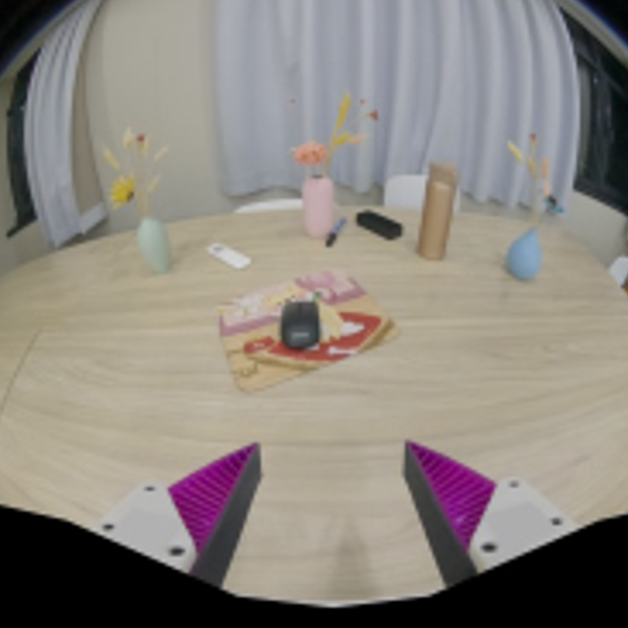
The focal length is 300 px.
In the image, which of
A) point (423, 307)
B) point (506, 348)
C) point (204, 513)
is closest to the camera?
point (204, 513)

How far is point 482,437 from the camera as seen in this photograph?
1.015 ft

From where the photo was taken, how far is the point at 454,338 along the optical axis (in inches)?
17.38

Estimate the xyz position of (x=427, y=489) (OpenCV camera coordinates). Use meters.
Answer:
(0.044, 0.069, 0.098)

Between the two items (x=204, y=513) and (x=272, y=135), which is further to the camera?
(x=272, y=135)

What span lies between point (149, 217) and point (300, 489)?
0.588 metres

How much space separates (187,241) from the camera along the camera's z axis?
0.736m

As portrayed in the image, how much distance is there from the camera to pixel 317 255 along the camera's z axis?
639mm

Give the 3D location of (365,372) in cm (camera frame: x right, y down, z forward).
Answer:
(7.0, 7.9, 40.0)

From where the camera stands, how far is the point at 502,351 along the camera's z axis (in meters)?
0.414

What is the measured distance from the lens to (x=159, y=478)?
28.4 centimetres

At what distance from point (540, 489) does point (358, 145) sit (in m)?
1.142

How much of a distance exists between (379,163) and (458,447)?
1146 millimetres

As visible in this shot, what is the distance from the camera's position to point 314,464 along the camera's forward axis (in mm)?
304

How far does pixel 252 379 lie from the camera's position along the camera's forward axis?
395 mm

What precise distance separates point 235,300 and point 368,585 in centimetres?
48.1

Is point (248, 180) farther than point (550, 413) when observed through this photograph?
Yes

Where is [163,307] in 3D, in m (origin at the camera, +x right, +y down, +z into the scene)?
(-0.292, -0.017, 0.529)

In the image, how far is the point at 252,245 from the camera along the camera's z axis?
691 mm

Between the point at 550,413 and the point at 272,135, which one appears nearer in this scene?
the point at 550,413

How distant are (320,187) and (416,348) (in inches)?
15.61

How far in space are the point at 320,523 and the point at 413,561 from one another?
0.349ft

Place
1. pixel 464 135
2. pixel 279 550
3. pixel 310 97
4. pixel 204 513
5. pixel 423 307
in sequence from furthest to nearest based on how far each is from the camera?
1. pixel 464 135
2. pixel 310 97
3. pixel 423 307
4. pixel 279 550
5. pixel 204 513
